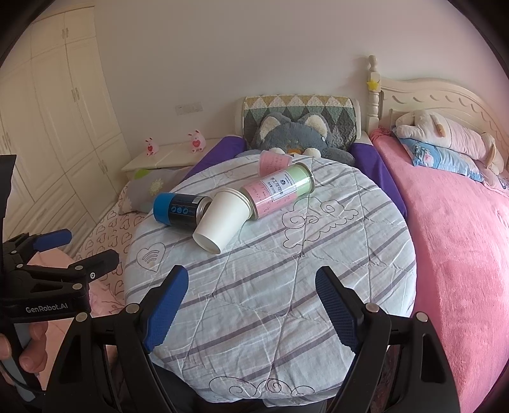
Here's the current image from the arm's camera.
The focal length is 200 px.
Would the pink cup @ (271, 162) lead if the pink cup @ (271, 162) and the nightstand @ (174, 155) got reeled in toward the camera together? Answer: Yes
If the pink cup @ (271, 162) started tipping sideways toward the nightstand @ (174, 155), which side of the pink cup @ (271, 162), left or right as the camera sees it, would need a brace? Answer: Left
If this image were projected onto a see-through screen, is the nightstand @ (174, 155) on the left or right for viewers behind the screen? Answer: Right
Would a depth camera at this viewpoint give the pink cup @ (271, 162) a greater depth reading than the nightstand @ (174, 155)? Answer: No
